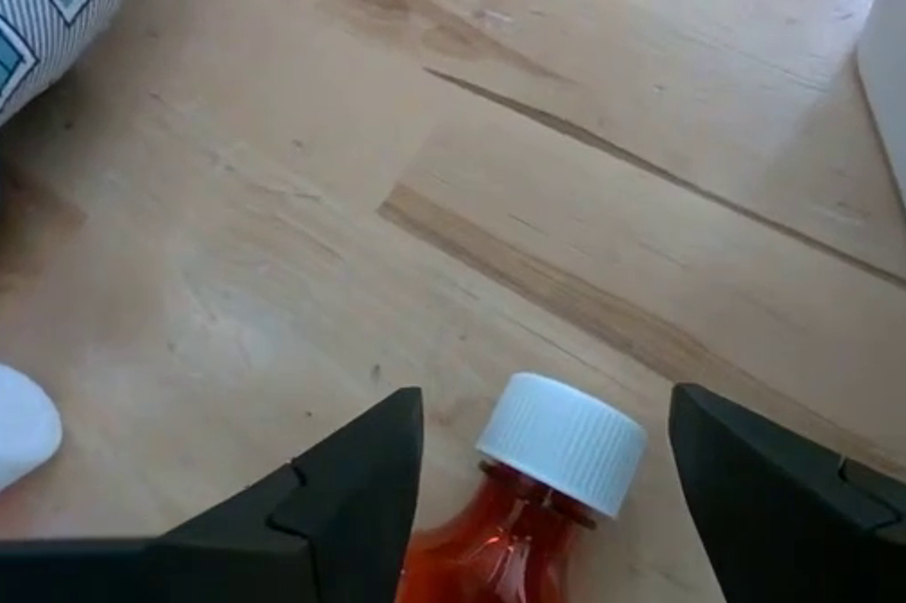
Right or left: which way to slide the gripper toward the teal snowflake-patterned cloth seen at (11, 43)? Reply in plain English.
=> With the gripper as reference, the teal snowflake-patterned cloth seen at (11, 43) sits to the left.
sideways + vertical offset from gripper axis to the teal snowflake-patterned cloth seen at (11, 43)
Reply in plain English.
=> The in-plane displacement from the gripper axis to the teal snowflake-patterned cloth seen at (11, 43) amounts to 134mm to the left and 70mm up.
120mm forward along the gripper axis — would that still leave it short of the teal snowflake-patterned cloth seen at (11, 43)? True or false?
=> False
